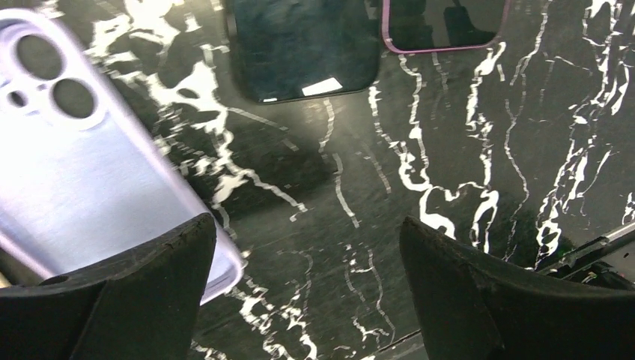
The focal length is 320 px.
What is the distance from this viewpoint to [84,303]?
64 millimetres

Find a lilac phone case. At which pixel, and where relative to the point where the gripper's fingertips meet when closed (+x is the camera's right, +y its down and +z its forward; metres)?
(82,165), offset (-0.099, -0.026, -0.007)

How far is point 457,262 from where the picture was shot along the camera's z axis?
0.297 feet

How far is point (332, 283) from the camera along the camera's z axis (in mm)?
221

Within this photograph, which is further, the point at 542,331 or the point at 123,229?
the point at 123,229

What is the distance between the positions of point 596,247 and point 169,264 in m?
0.374

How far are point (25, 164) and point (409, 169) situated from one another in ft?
0.633

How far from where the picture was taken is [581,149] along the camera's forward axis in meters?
0.242

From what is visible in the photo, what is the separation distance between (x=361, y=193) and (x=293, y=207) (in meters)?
0.042

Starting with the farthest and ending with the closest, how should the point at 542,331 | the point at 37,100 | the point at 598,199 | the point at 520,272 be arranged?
the point at 598,199
the point at 37,100
the point at 520,272
the point at 542,331

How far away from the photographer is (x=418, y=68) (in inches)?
6.89

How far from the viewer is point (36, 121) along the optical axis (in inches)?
5.14

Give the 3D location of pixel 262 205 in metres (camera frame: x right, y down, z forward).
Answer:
(-0.027, 0.013, 0.180)

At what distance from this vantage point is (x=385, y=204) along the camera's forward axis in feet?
0.677

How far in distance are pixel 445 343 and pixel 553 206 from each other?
0.226 metres

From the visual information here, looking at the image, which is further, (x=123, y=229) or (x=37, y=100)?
(x=123, y=229)

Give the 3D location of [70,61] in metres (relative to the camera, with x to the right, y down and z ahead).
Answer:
(-0.096, -0.048, 0.127)

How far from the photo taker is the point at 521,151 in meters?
0.224
